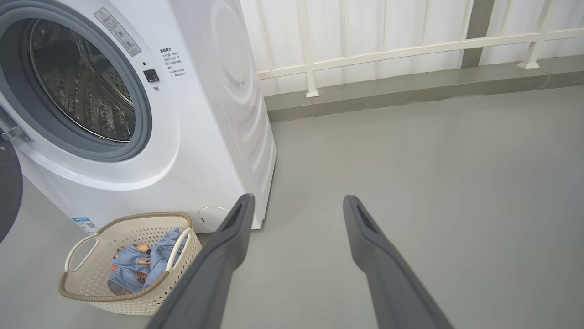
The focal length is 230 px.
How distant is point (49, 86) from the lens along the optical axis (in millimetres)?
517

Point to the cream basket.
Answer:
(91, 292)

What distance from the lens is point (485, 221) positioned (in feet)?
1.76

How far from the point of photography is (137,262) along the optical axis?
1.722ft

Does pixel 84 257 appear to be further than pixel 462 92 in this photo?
No

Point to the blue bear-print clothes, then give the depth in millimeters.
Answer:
(136, 265), 523 millimeters

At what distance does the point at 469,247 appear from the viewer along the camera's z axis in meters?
0.49

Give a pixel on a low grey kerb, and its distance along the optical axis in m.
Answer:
[411,92], 1.091 m

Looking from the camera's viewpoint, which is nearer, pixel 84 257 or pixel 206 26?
pixel 206 26

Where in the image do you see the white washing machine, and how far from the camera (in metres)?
[205, 136], 0.456 metres

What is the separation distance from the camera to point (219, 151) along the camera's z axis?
476 mm

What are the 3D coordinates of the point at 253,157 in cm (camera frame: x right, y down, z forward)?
(-10.1, -1.5, 64.0)

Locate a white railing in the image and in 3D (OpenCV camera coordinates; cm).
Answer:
(387, 55), at (48.1, -53.4, 111.0)

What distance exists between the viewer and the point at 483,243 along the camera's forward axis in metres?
0.49

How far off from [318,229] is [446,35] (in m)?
1.10

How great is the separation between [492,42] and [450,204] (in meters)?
0.93

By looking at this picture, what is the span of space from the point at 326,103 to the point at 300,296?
0.92 m

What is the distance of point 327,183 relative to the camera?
0.76m

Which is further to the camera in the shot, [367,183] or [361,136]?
[361,136]

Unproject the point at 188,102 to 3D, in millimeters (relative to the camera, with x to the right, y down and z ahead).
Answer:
(-186, -111, 416)

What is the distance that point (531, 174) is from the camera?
61.6 cm

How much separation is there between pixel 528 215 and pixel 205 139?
770 mm
